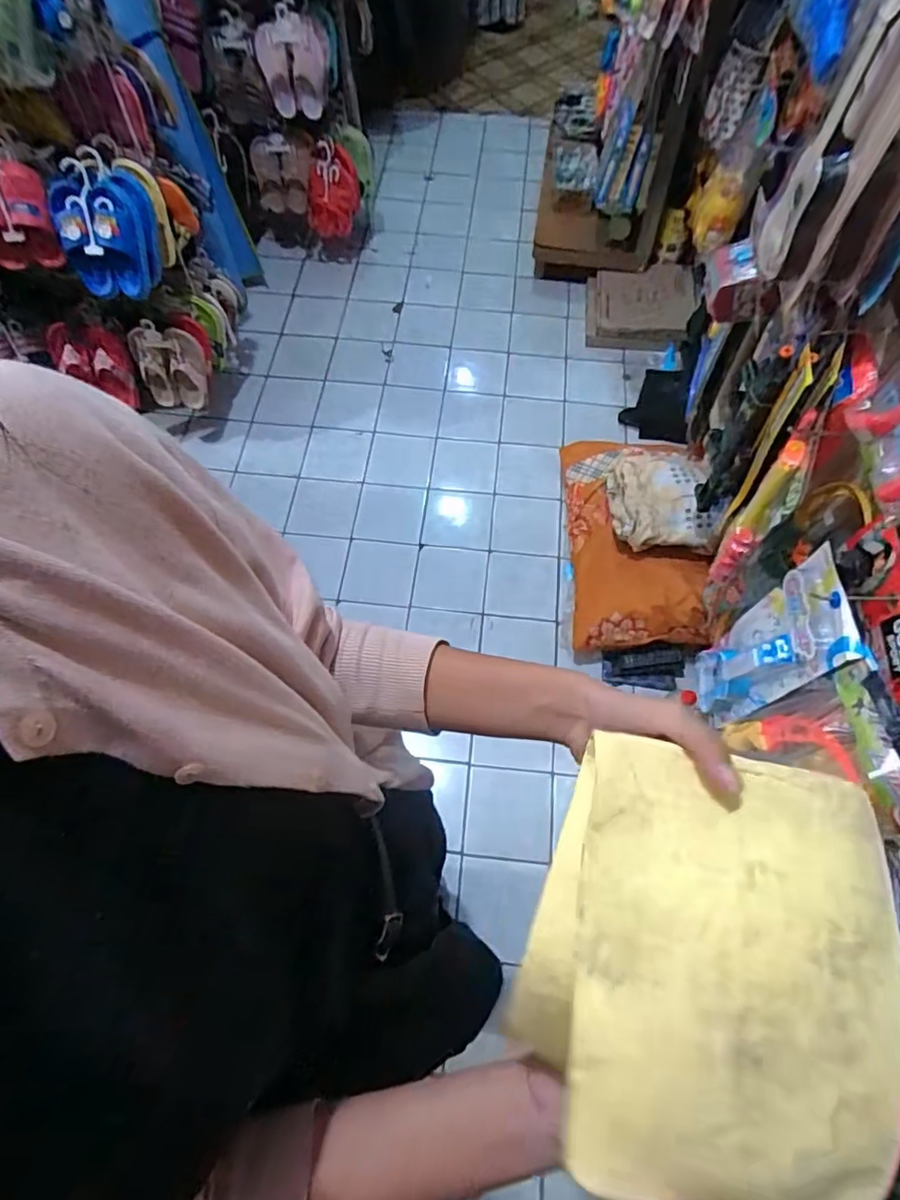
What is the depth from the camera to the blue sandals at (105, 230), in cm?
125.6
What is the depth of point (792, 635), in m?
0.839
